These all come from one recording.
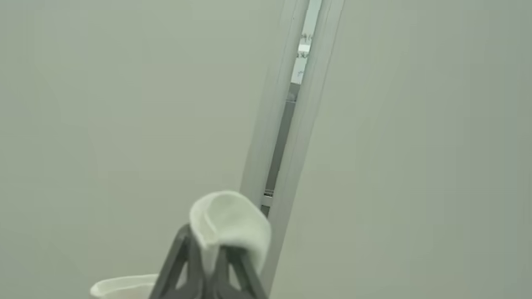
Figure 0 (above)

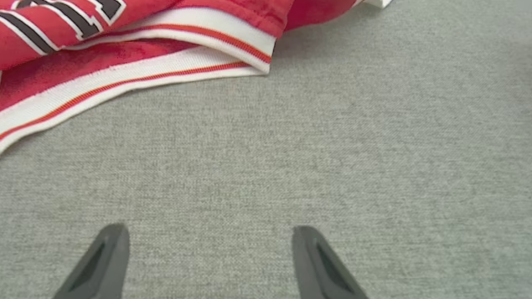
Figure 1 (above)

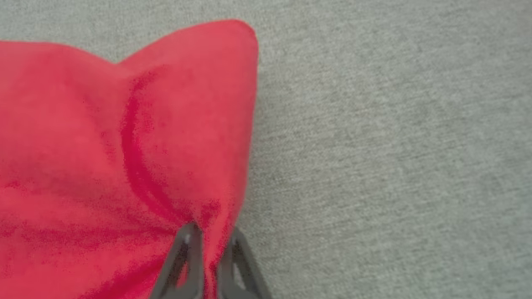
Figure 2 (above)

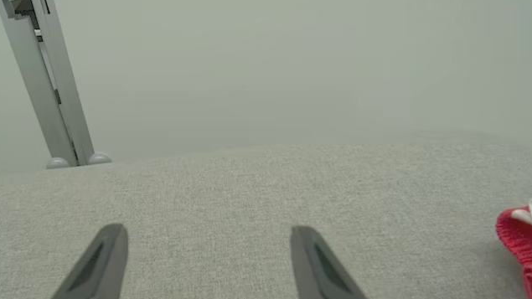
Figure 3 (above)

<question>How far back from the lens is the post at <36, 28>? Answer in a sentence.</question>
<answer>The camera is separated from the post at <36, 28> by 23.1 in.</answer>
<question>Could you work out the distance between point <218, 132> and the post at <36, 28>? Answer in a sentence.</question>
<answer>Measured in 3D, the distance from point <218, 132> to the post at <36, 28> is 12.7 in.</answer>
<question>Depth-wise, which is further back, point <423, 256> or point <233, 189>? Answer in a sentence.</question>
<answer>Comparing point <423, 256> with point <233, 189>, the object at greater depth is point <233, 189>.</answer>
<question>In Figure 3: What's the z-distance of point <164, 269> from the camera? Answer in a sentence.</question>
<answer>Point <164, 269> appears at a camera distance of 9.9 in.</answer>
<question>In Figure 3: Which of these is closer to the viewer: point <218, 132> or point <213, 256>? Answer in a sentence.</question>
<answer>Looking at point <218, 132> and point <213, 256>, the camera sits closer to point <213, 256>.</answer>
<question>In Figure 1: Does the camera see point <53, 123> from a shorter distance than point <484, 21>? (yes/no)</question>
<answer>Yes</answer>
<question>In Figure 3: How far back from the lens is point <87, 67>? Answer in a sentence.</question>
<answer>The range from the camera to point <87, 67> is 24.4 in.</answer>
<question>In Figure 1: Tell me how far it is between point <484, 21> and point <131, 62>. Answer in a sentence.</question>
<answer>The estimated distance from point <131, 62> to point <484, 21> is 8.8 in.</answer>
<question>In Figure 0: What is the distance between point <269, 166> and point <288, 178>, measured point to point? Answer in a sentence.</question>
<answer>As the crow flies, point <269, 166> to point <288, 178> is 1.0 in.</answer>
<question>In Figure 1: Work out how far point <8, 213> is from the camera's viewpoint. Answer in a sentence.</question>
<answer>The camera sees point <8, 213> at a depth of 5.4 in.</answer>
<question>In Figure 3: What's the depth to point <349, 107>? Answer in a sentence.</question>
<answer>Point <349, 107> sits 29.0 in from the camera.</answer>
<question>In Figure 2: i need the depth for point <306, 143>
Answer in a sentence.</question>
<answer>Seen from the camera, point <306, 143> lies at a depth of 5.9 in.</answer>
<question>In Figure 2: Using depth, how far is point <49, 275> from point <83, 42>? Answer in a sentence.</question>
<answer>The straight-line distance between point <49, 275> and point <83, 42> is 5.1 in.</answer>
